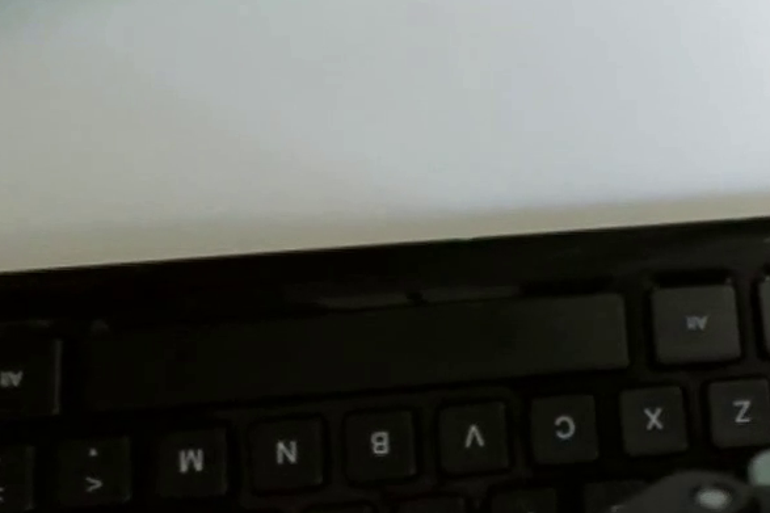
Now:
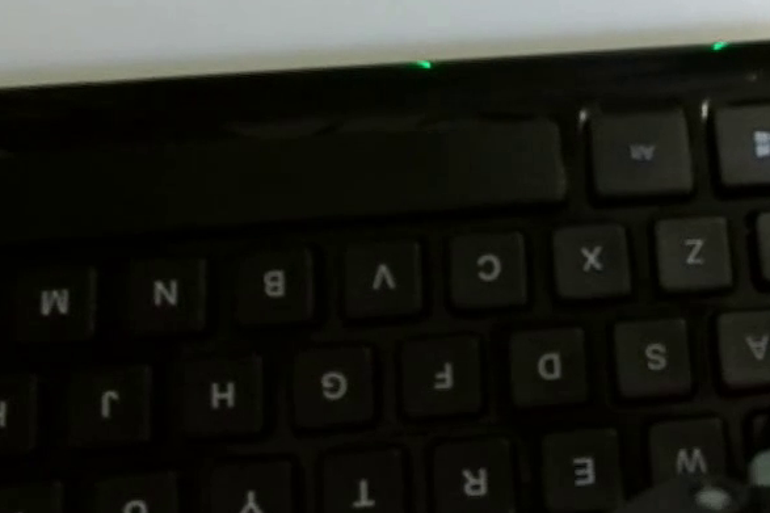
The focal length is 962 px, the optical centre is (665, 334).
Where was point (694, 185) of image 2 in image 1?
[742, 352]
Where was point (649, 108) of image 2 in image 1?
[703, 281]
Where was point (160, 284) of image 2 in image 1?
[282, 443]
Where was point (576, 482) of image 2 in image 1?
out of view
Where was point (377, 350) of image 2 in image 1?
[468, 501]
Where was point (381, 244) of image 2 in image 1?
[471, 406]
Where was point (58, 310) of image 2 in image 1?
[194, 467]
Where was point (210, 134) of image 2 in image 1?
[319, 306]
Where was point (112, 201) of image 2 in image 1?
[237, 370]
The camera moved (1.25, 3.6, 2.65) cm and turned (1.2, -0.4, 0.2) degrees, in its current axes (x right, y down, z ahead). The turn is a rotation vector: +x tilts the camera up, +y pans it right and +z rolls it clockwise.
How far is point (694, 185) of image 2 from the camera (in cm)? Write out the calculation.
Match in image 1: (742, 352)
Lens distortion: small
Without the rotation = (742, 352) rotated by (-1.2, 0.4, -0.2) degrees = (749, 372)
Disparity in y = 372 - 185 = 187 px
Pixels from centre = 372 - 334 = 38 px
Depth = (focal length * move down - pixels from centre * move ahead) / disparity = (962 * 3.6 - 38 * 2.65) / 187 = (3463.2 - 100.7) / 187 = 3362.5 / 187 = 18.0 cm
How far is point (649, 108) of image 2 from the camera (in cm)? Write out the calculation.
Match in image 1: (703, 281)
Lens distortion: small
Without the rotation = (703, 281) rotated by (-1.2, 0.4, -0.2) degrees = (710, 301)
Disparity in y = 301 - 108 = 193 px
Pixels from centre = 301 - 334 = -33 px
Depth = (focal length * move down - pixels from centre * move ahead) / disparity = (962 * 3.6 - (-33) * 2.65) / 193 = (3463.2 - (-87.45)) / 193 = 3550.65 / 193 = 18.4 cm
